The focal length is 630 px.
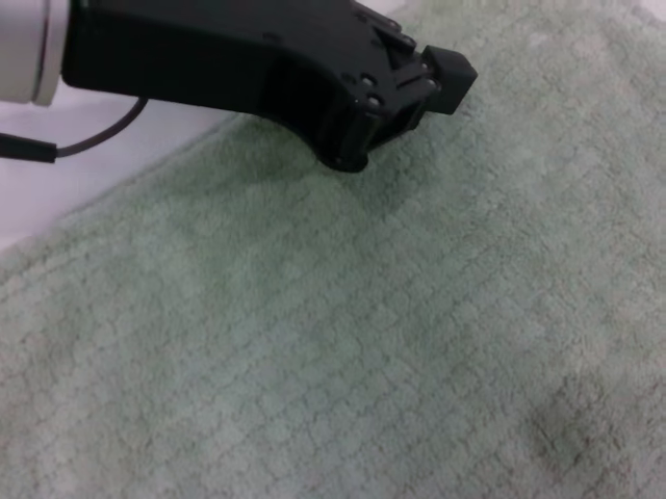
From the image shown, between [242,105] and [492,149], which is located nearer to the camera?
[242,105]

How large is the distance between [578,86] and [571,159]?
36mm

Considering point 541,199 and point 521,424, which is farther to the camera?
point 541,199

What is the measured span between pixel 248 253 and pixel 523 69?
0.459 ft

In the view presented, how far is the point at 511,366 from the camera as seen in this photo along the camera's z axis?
0.715 feet

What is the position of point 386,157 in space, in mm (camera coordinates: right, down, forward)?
(18, -37, 251)

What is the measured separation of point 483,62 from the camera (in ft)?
0.884

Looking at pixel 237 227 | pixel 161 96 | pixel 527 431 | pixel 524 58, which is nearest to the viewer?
pixel 161 96

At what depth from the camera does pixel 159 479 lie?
20.3cm

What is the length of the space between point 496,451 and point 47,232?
177 mm

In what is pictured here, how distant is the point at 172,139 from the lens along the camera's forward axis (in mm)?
258

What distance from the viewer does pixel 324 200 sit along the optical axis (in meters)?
0.243

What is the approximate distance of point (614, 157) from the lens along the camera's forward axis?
0.251 meters

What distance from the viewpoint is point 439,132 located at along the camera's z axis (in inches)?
10.04

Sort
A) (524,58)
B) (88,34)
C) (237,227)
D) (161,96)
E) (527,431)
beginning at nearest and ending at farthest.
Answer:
(88,34), (161,96), (527,431), (237,227), (524,58)

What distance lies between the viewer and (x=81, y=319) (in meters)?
0.223

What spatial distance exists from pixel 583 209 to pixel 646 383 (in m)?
0.067

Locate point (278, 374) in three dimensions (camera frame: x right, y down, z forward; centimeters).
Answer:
(-2.1, 4.3, 21.7)

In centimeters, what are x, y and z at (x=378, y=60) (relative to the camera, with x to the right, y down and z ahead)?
(1.3, -6.3, 20.8)

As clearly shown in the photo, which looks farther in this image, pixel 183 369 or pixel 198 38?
pixel 183 369

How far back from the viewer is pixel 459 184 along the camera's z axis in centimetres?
24.6

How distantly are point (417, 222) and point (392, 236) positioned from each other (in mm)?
11

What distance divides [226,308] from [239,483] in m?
0.059
